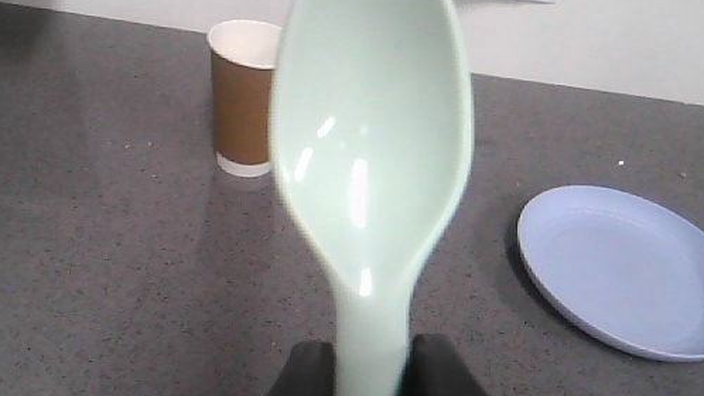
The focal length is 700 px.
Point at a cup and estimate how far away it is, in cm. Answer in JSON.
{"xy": [243, 45], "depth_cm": 67.1}
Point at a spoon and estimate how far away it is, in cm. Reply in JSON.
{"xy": [372, 123], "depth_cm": 13.4}
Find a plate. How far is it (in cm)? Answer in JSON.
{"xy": [624, 268], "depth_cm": 68.7}
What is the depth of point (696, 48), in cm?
97.3
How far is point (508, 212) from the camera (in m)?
0.73
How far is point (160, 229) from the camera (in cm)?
61.4
